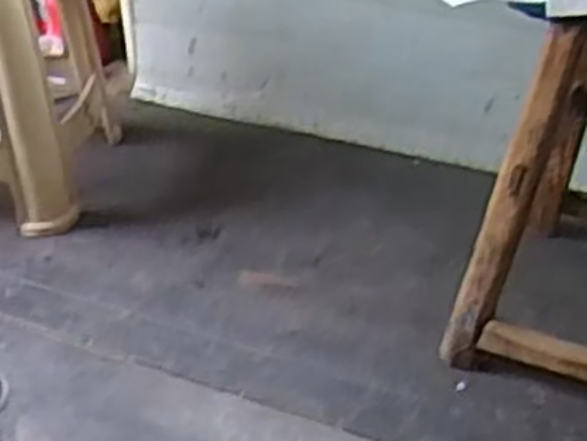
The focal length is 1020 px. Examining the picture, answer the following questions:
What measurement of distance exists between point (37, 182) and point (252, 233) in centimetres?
28.3

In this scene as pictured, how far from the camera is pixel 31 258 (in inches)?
52.44

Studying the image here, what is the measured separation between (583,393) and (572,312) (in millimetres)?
120

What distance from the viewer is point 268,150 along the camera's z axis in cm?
139.9

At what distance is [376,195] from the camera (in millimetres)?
1345

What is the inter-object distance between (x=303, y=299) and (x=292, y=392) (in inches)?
5.24

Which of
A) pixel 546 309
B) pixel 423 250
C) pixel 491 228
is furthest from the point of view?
pixel 423 250

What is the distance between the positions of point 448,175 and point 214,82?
388 mm

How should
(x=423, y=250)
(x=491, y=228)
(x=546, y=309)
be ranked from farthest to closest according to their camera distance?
(x=423, y=250)
(x=546, y=309)
(x=491, y=228)

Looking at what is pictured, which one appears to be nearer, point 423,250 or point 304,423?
point 304,423

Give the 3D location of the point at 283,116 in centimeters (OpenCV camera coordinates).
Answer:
(-1.4, -15.5, 151.0)

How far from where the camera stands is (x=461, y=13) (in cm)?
127.1

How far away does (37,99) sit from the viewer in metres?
1.297

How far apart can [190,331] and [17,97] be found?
1.202 ft

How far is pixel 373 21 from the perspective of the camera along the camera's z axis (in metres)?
1.346

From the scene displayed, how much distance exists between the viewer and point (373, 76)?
1.402 m

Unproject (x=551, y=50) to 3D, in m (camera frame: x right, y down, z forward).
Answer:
(0.241, -0.159, 0.939)

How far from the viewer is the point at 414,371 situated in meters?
1.161

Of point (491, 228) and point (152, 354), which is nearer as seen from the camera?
point (491, 228)

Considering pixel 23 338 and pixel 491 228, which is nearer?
pixel 491 228

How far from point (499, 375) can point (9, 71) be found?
69.1cm

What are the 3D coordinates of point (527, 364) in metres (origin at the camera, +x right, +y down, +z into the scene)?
(0.255, 0.157, 1.105)

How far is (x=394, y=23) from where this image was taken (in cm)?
133.1
